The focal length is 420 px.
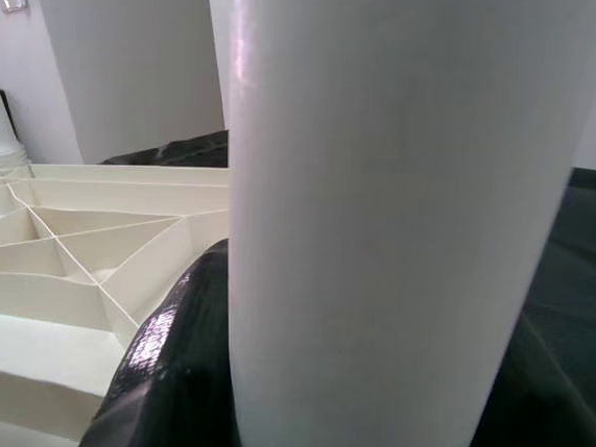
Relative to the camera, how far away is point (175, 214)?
16.03 inches

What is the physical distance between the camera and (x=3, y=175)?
0.472m

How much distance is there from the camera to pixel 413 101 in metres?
0.044

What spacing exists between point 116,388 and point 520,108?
0.060 m

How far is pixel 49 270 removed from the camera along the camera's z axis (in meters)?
0.311

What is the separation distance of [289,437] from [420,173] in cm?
3.7

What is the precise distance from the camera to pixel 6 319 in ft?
0.924

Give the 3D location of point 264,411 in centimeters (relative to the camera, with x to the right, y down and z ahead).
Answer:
(-0.4, 2.4, 5.4)

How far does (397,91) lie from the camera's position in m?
0.044

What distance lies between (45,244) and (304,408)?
31.7cm

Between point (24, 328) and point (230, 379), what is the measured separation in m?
0.280

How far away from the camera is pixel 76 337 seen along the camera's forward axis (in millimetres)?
268

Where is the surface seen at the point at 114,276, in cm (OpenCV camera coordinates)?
(-11.7, 3.4, 26.3)

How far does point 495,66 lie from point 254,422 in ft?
0.171

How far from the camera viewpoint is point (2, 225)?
0.348 meters

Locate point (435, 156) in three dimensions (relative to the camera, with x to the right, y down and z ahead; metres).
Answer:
(0.015, -0.007, 0.046)

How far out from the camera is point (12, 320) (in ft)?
0.921
